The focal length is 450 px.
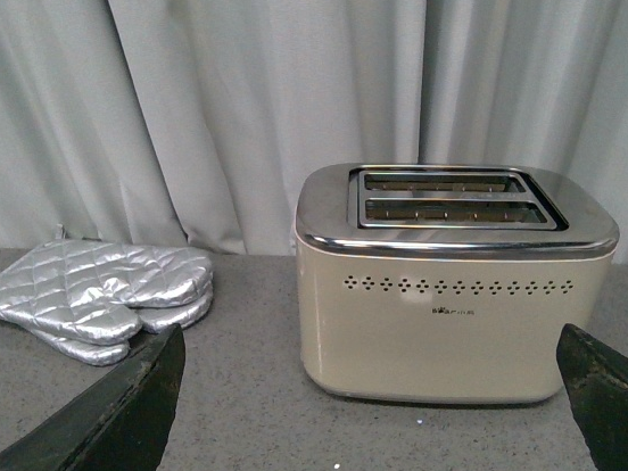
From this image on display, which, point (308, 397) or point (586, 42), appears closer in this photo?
point (308, 397)

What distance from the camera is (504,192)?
38.5cm

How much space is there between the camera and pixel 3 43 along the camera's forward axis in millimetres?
522

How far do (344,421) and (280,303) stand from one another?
184 mm

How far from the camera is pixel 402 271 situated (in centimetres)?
33.1

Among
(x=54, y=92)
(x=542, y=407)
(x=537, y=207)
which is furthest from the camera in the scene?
(x=54, y=92)

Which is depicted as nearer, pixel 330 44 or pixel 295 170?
pixel 330 44

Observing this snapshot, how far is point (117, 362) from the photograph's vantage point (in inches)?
18.86

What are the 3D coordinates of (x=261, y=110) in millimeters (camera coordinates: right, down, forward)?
(-65, -153, 557)

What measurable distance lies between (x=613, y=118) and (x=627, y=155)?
0.159ft

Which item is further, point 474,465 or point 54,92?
point 54,92

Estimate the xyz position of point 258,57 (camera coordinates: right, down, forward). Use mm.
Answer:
(-62, -203, 515)

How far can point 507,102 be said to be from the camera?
55.7 cm

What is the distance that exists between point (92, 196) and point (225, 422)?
1.250ft

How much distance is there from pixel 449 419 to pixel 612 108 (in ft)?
1.395

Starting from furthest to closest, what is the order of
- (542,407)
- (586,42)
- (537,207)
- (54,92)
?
(54,92) > (586,42) > (542,407) > (537,207)

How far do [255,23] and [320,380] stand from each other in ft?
1.246

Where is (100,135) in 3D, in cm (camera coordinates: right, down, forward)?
(-26.3, -12.3, 56.2)

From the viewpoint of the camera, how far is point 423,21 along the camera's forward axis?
477 millimetres

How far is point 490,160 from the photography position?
594 mm

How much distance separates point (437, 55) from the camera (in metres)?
0.509

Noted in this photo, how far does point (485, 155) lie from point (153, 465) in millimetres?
582

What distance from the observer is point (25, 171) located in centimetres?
60.7
